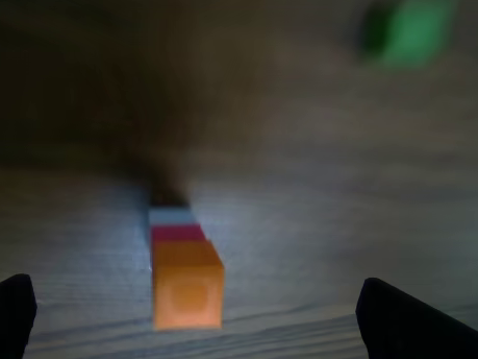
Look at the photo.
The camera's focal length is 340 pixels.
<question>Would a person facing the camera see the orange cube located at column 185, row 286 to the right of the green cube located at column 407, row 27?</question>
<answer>yes</answer>
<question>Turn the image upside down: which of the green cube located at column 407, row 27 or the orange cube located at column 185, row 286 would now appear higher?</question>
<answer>the orange cube</answer>
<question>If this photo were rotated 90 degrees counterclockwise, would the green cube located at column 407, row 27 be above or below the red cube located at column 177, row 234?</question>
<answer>above</answer>
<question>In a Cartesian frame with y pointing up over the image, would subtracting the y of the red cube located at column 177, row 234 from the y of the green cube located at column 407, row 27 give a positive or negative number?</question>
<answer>positive</answer>
